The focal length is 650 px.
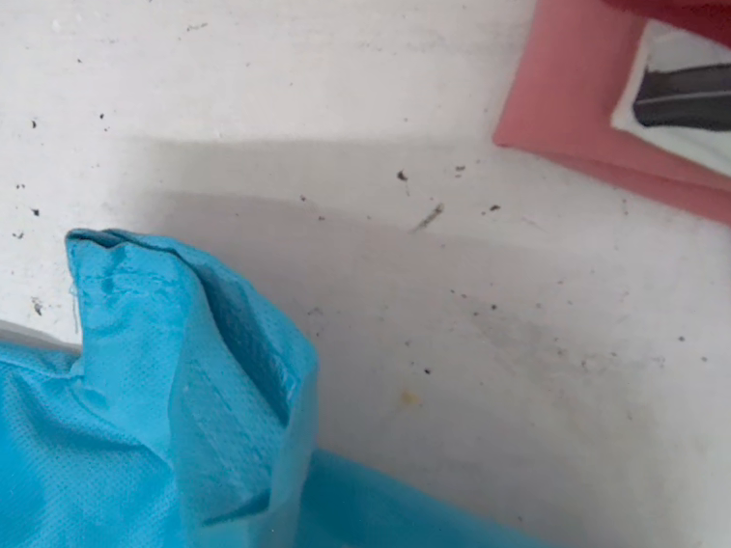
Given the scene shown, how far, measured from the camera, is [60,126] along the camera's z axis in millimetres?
208

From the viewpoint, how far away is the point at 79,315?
0.21 m

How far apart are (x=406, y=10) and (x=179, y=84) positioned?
7.5cm

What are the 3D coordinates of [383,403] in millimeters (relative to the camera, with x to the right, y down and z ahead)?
(3, 36, 200)

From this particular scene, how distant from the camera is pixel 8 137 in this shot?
8.25 inches

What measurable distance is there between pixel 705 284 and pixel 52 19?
0.22 meters

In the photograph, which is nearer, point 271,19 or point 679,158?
point 679,158

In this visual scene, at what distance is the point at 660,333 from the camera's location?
194mm

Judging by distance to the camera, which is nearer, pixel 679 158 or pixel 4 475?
pixel 679 158

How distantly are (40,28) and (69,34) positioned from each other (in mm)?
12

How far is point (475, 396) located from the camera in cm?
19.7

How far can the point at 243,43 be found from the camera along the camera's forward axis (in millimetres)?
202

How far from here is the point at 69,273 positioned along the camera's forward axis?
0.682ft

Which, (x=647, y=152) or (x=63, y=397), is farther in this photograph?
(x=63, y=397)

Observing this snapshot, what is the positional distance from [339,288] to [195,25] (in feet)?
0.31

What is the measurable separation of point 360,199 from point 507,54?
57mm

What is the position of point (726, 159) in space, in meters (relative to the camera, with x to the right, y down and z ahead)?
(0.084, -0.026, 0.172)

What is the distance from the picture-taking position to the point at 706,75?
16.3cm

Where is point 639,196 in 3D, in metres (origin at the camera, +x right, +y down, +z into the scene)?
(0.073, -0.020, 0.193)

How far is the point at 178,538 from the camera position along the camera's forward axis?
20.0cm

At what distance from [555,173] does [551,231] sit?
0.051 feet
